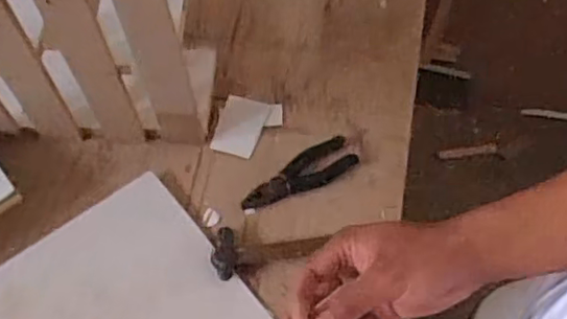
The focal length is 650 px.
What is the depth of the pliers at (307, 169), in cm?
77.5
